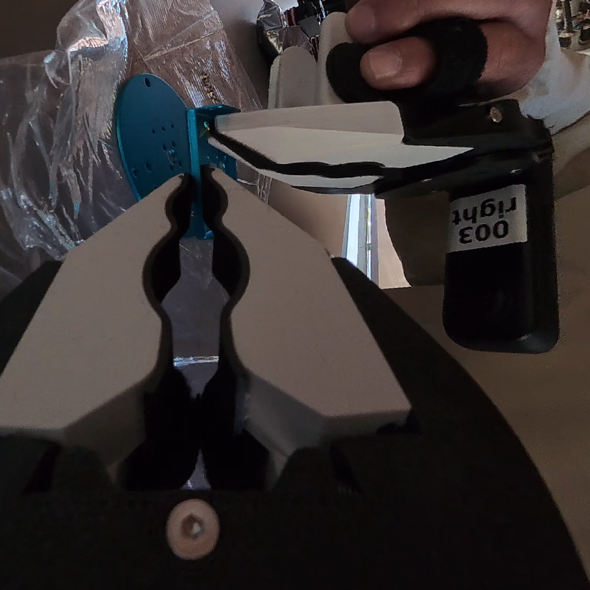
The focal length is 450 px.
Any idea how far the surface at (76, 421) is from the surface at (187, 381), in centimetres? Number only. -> 12.7
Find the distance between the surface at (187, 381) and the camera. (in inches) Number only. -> 7.4
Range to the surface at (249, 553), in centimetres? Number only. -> 5.3
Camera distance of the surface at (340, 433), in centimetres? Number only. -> 7.1
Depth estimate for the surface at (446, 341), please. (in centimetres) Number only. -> 34.5
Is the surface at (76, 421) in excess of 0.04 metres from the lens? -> Yes
